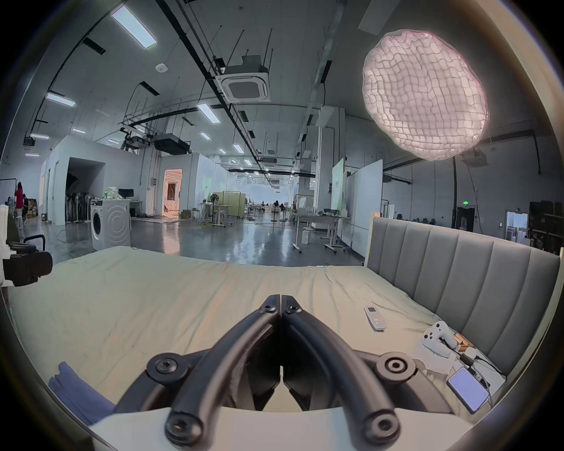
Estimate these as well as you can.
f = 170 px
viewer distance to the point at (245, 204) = 695 centimetres
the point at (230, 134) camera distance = 668 centimetres
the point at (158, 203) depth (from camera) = 623 centimetres
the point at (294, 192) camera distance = 726 centimetres
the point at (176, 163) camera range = 627 centimetres
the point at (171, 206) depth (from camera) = 651 centimetres
